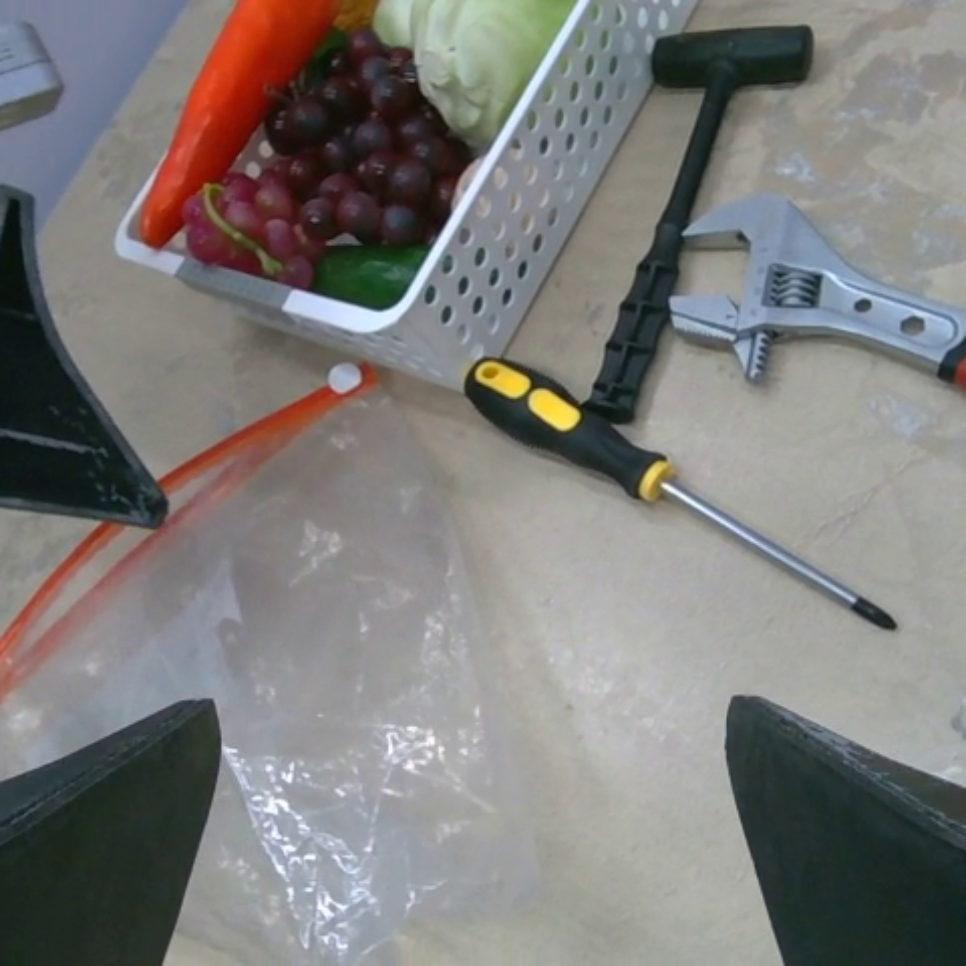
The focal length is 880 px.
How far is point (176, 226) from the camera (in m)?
0.434
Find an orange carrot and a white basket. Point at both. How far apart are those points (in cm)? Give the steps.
Orange carrot: pixel (198, 149), depth ≈ 42.8 cm
White basket: pixel (453, 320), depth ≈ 37.3 cm
Offset across the image ≈ 15.9 cm
Depth offset = 42.8 − 37.3 = 5.5 cm
Straight-line distance = √(offset across the image² + depth offset²) = √(15.9² + 5.5²) = 16.8 cm
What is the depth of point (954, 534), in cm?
30.4
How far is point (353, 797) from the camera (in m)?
0.367
